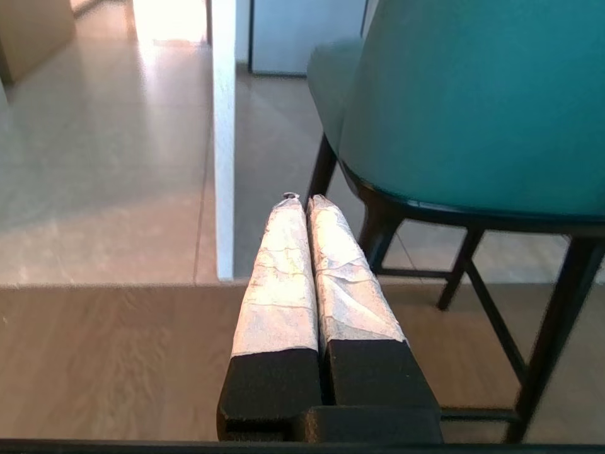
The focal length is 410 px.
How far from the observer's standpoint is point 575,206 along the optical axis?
1.316ft

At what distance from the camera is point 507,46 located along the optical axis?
287 millimetres

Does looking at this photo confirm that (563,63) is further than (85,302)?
No

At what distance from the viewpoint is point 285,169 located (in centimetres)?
153.1

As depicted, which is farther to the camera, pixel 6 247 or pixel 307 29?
pixel 307 29

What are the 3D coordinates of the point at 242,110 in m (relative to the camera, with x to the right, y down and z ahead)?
(-0.285, -0.549, 1.924)

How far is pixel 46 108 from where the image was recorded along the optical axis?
174.0 centimetres

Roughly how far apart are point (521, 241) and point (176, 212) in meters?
1.09

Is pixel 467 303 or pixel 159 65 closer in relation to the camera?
pixel 467 303

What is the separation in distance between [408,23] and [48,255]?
41.76 inches

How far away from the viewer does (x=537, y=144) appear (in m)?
0.34

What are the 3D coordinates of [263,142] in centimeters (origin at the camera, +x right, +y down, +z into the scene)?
(-16.6, -34.9, 168.8)

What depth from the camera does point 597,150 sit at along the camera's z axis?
35.0 cm

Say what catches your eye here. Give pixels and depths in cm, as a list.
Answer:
- teal stool (494, 107): 32.0 cm

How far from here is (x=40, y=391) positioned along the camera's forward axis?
0.74 meters

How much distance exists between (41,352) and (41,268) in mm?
271

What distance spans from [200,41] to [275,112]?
1272mm

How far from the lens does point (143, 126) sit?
1708 millimetres
